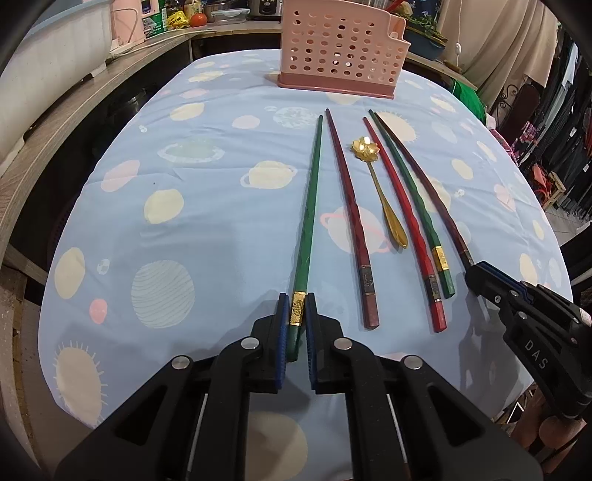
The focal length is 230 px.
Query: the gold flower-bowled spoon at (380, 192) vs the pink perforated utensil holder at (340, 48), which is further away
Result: The pink perforated utensil holder.
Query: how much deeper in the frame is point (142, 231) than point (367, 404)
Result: Approx. 9.3 cm.
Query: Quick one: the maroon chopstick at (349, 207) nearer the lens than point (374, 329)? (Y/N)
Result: N.
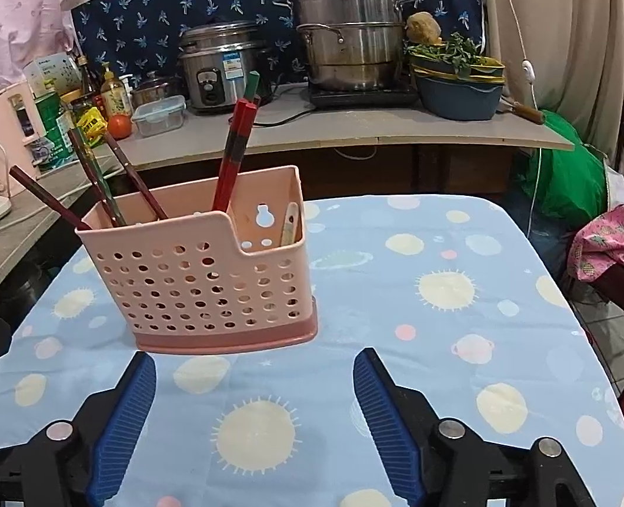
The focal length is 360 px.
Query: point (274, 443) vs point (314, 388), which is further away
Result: Point (314, 388).
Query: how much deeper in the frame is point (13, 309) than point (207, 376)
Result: Approx. 22.7 cm.
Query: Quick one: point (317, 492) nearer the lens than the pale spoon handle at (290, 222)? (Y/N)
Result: Y.
